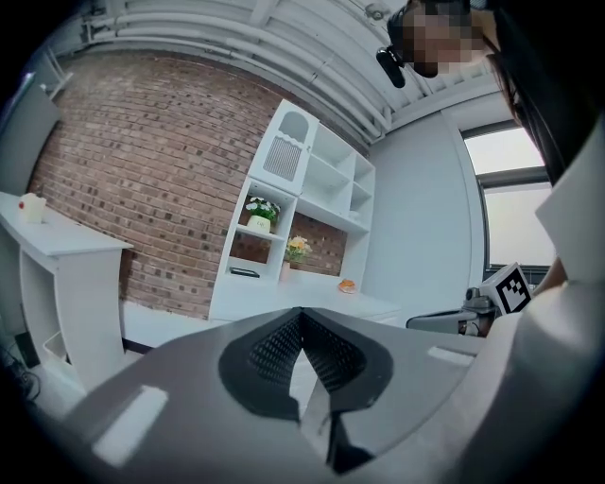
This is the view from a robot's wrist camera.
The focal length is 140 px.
the spot at pixel 355,309 distance from viewpoint (cm) ... 58
which farther the spot at pixel 243,208 or the spot at pixel 320,146 ... spot at pixel 320,146
Distance (the spot at pixel 185,334, the spot at pixel 355,309) (cm) ... 108
farthest of the spot at pixel 185,334 and the spot at pixel 410,295 ... spot at pixel 410,295
the spot at pixel 410,180 range from camera (cm) ... 119
the spot at pixel 308,192 camera depth (cm) ... 112
measured distance the spot at pixel 243,208 to the spot at pixel 410,180 (cm) ... 157
